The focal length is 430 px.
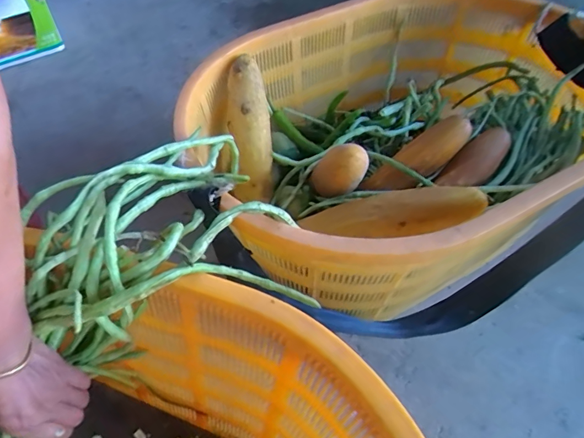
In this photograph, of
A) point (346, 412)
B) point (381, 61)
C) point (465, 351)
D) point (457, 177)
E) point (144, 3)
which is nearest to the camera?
point (346, 412)

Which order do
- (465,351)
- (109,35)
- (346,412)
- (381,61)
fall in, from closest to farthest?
(346,412) → (465,351) → (381,61) → (109,35)

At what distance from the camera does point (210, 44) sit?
4.053 ft

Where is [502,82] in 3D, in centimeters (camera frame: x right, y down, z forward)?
(35.1, -23.1, 76.2)

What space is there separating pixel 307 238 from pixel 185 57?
2.951ft

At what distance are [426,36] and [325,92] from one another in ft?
0.616

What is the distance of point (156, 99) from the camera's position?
1.025 m

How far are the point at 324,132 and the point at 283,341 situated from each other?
0.438 metres

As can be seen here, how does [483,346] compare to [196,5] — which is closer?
[483,346]

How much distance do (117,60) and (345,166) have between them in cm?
87.2

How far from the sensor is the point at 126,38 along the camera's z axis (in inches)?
47.23

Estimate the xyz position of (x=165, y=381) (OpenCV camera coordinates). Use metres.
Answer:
(-0.156, 0.198, 0.512)

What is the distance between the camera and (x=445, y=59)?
80.2cm

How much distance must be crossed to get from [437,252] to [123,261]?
292 millimetres

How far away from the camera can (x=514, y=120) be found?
695 mm

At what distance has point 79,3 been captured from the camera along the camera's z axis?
1235 millimetres

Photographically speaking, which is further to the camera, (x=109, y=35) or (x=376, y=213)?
(x=109, y=35)

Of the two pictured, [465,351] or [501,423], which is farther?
[465,351]

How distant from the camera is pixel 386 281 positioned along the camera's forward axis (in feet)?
1.729

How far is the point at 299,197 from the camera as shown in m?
0.637

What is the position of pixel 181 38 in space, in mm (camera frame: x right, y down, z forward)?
(-313, -507, 1189)

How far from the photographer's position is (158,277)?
1.175 ft

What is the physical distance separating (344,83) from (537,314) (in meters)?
0.486
